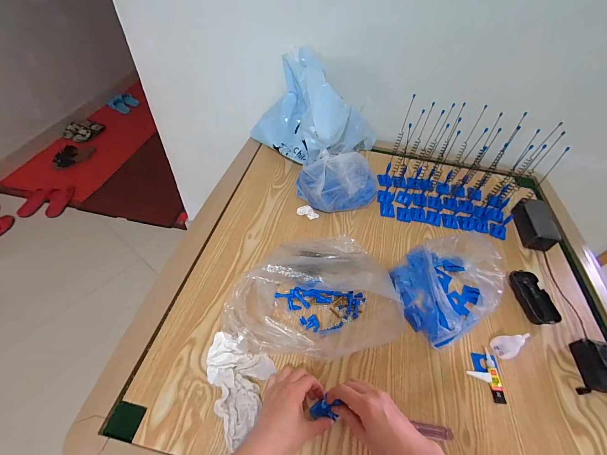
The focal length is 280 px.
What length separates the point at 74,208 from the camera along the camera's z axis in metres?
1.718

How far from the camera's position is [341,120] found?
0.672m

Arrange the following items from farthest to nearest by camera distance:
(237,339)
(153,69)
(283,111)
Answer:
1. (153,69)
2. (283,111)
3. (237,339)

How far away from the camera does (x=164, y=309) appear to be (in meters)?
0.509

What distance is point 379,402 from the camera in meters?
0.361

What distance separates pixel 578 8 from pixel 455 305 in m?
0.765

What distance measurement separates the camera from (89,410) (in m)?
0.413

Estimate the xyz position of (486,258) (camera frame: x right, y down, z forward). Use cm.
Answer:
(34.2, 5.8, 52.2)

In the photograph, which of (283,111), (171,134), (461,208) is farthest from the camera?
(171,134)

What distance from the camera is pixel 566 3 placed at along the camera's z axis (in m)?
0.684

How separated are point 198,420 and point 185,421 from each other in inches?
0.72

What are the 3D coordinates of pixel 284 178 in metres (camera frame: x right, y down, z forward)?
(-0.052, -0.134, 0.766)

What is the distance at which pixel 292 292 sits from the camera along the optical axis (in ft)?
1.775

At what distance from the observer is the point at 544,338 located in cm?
53.3

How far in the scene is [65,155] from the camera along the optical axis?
6.892ft

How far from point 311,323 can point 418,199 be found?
1.444 feet

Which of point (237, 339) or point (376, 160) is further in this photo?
point (376, 160)

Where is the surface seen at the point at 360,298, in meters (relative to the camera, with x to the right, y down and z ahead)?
(0.112, 0.139, 0.547)

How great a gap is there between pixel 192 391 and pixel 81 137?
2.620 meters

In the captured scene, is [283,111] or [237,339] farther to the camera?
[283,111]

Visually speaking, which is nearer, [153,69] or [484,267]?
[484,267]

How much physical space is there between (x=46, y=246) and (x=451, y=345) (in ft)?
6.758

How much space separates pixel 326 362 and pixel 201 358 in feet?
0.677
